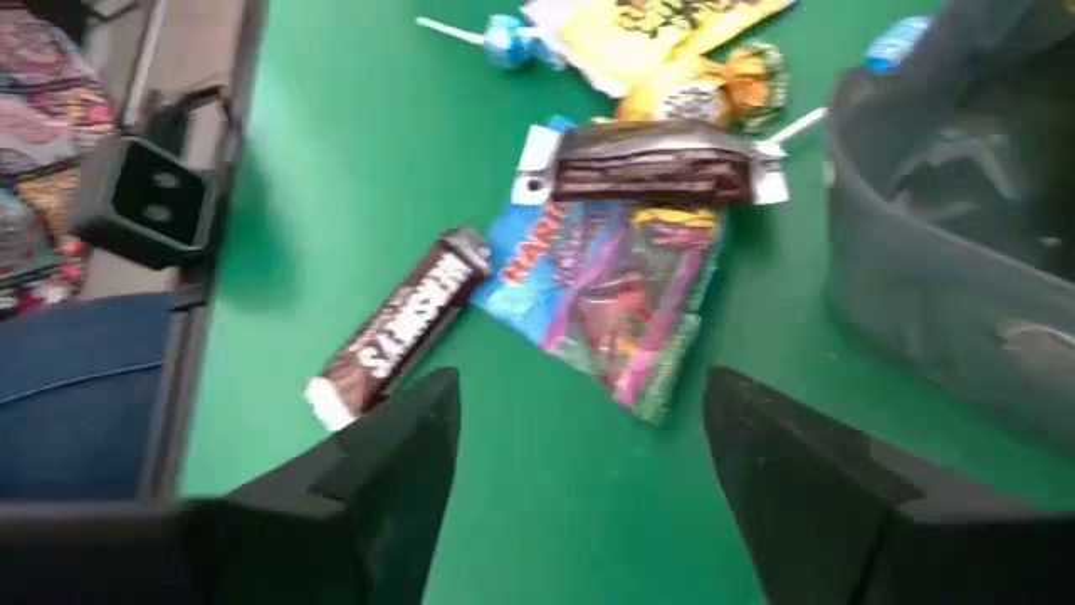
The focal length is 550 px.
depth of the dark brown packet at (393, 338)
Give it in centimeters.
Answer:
19.8 cm, roughly.
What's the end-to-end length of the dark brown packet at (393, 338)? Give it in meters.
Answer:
0.089 m or so.
